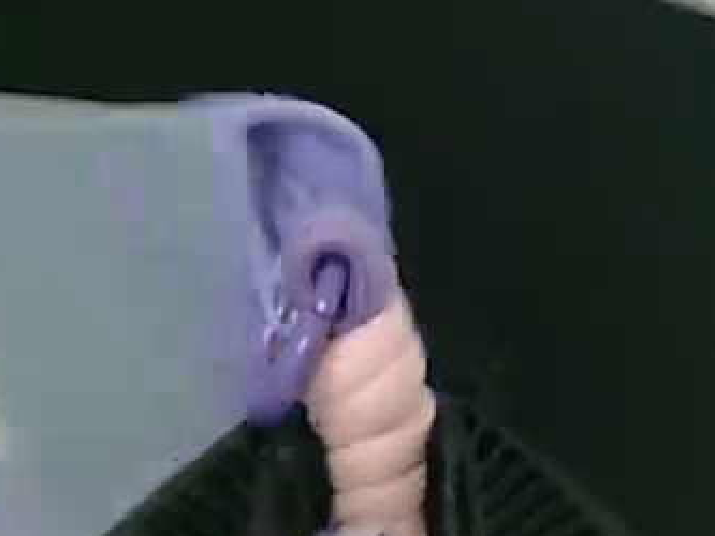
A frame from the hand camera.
Question: Checking: how far is the point at [567, 127] from the point at [265, 82] in meters?
Answer: 0.156 m

Question: Looking at this photo, what's the depth of the point at [613, 82] in meters?
Answer: 0.493 m

Question: Roughly how far is the point at [271, 33] from the point at [660, 513] in the actual scene in meters?
Answer: 0.276 m

Question: Estimate how far from the lens the point at [512, 386] is. I need it in meters.
Answer: 0.418 m

Question: Estimate depth: the point at [660, 513]. I need it in meters.
Answer: 0.440 m

